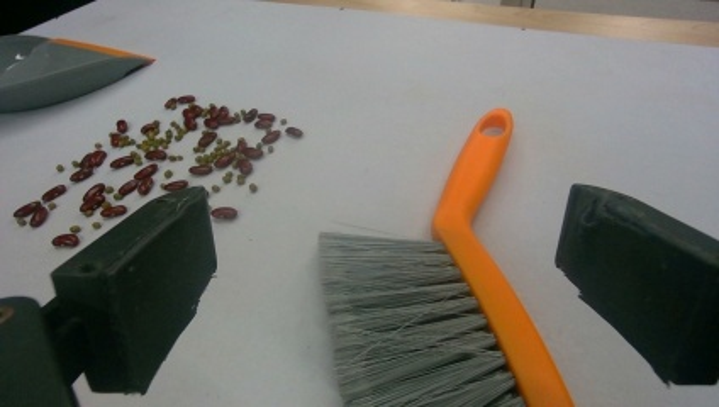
Question: The beans at pixel column 168, row 160 are how far from the camera?
Answer: 26.6 centimetres

Question: Estimate the distance between the camera and point column 470, row 233.
Answer: 17.8 centimetres

Question: Which one's nearer, point column 548, row 324 or point column 260, row 245?
Answer: Point column 548, row 324

